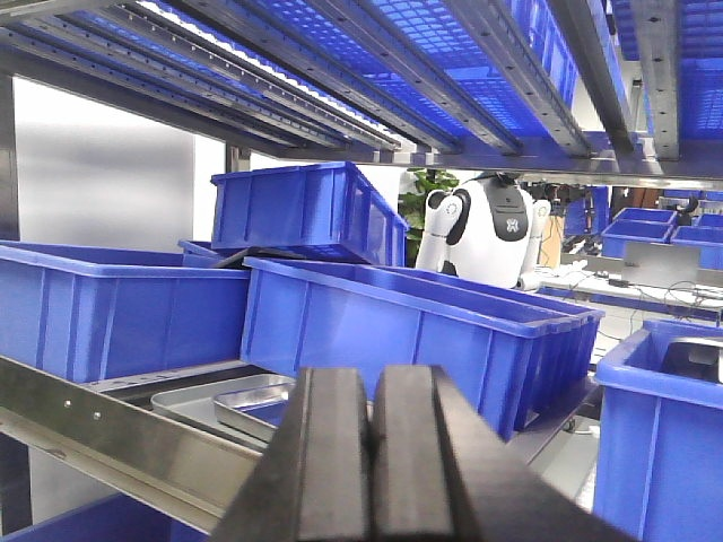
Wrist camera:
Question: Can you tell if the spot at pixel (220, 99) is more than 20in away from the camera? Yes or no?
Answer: Yes.

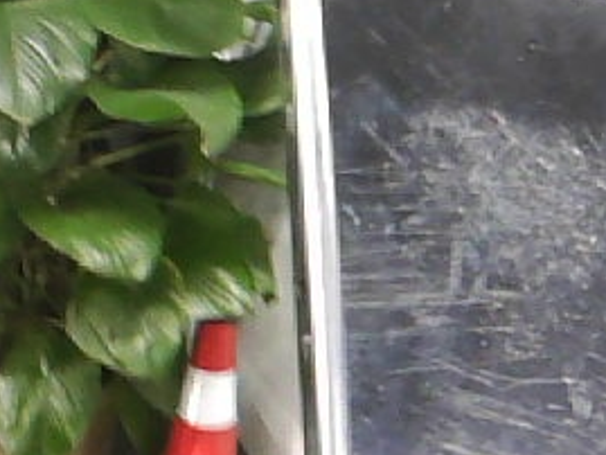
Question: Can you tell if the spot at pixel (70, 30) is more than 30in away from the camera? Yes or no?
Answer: Yes.

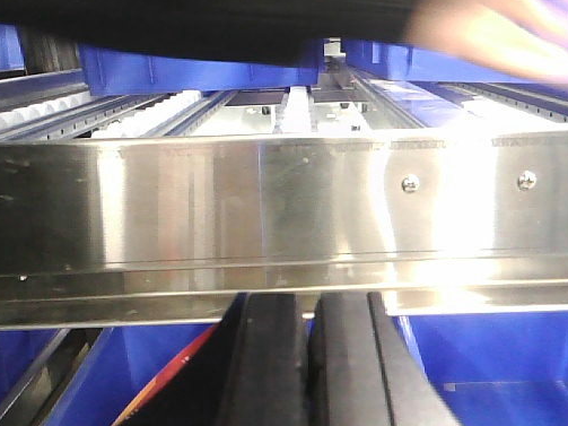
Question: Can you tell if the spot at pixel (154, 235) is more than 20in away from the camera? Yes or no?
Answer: No.

